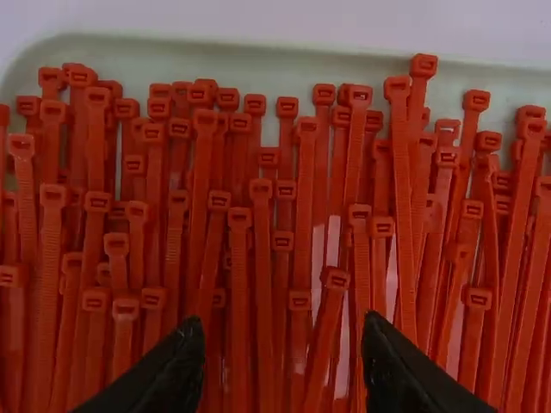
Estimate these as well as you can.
Check whether the pale tray at (259, 60) sits less than 10 inches away from the jaw tips. Reply YES or NO. YES
